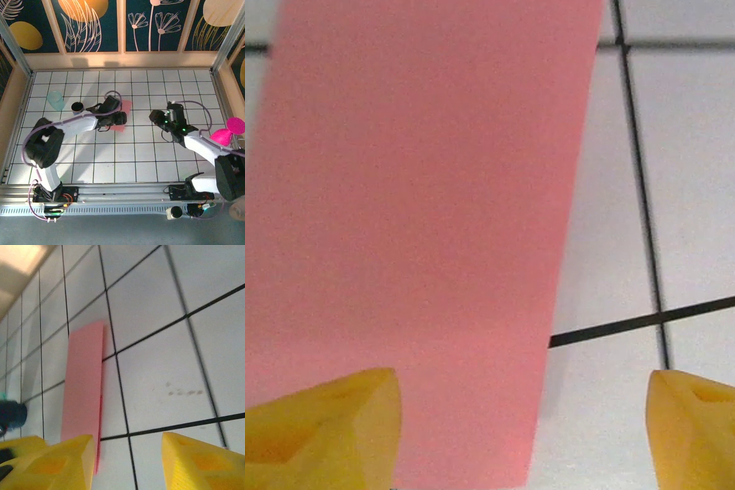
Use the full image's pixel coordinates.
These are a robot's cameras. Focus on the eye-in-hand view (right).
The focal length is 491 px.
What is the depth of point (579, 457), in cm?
16.4
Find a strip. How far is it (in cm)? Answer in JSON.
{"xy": [418, 199], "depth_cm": 15.3}
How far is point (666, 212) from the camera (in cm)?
18.1
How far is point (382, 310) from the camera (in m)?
0.15
